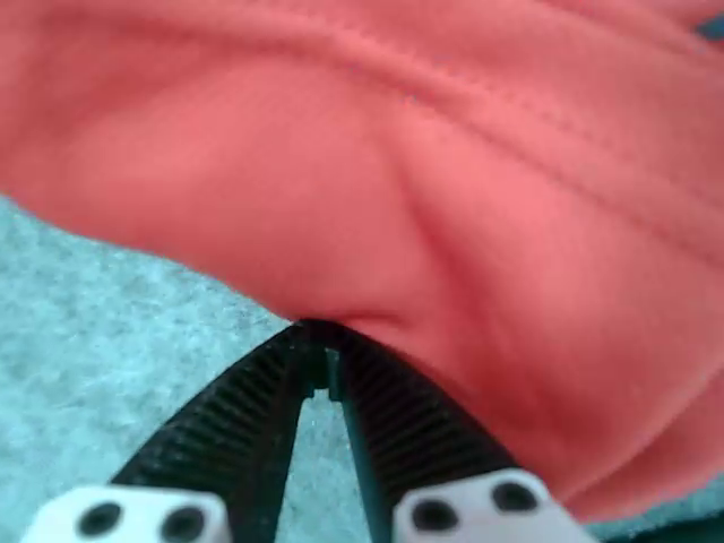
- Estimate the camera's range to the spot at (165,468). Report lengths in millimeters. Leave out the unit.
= 83
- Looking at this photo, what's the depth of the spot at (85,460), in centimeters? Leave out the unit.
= 15.2
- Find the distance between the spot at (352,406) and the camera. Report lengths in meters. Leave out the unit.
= 0.103
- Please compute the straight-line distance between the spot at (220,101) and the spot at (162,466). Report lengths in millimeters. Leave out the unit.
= 65
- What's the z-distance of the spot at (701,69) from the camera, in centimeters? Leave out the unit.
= 9.0
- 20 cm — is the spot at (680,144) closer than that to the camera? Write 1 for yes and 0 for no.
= 1
